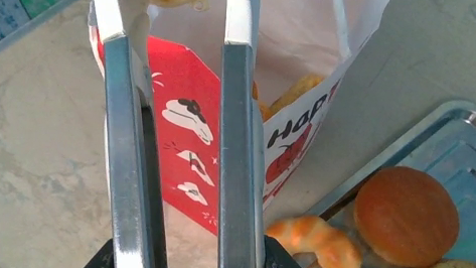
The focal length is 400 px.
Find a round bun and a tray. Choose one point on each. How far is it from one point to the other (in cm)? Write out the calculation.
Round bun: pixel (406, 217), depth ~ 35.9 cm
Tray: pixel (458, 145), depth ~ 43.4 cm
Difference across the image ~ 11.8 cm
Depth difference = 43.4 - 35.9 = 7.5 cm
Straight-line distance = sqrt(difference across the image**2 + depth difference**2) = sqrt(11.8**2 + 7.5**2) = 14.0 cm
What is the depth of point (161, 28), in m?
0.29
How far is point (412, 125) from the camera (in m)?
0.45
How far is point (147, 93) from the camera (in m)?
0.10
